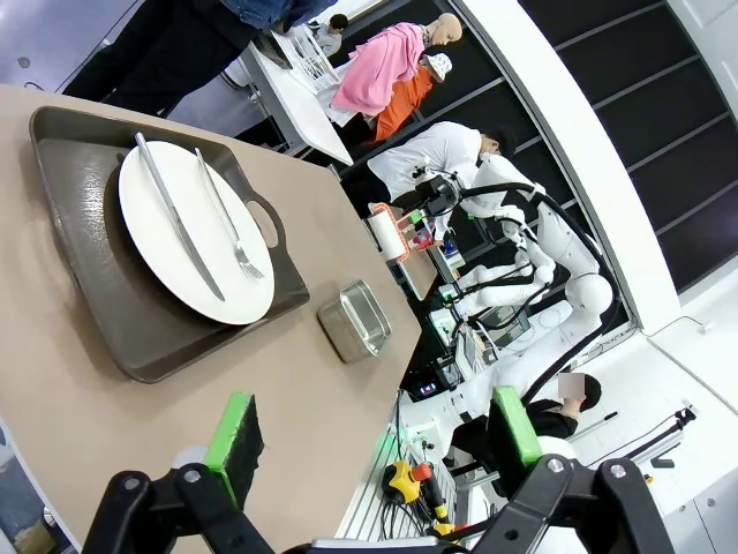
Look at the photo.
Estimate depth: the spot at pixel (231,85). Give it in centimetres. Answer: 321.3
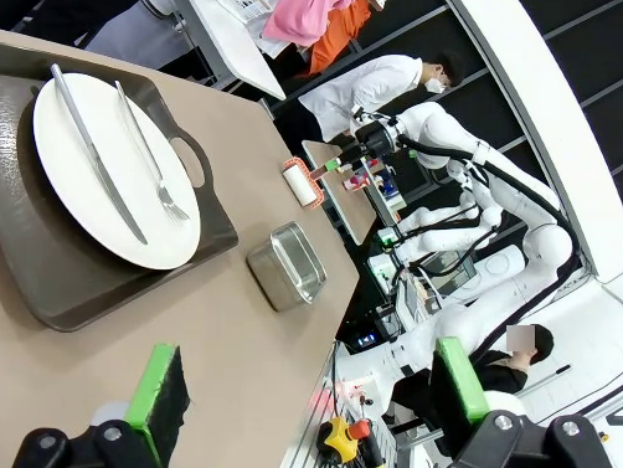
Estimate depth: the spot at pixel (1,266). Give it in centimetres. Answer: 28.9
